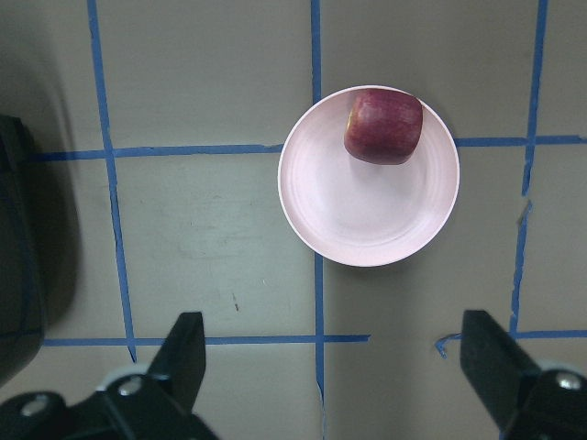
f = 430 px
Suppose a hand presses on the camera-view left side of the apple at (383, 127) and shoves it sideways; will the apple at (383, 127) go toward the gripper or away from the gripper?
away from the gripper
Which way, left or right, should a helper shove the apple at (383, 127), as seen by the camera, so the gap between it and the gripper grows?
right
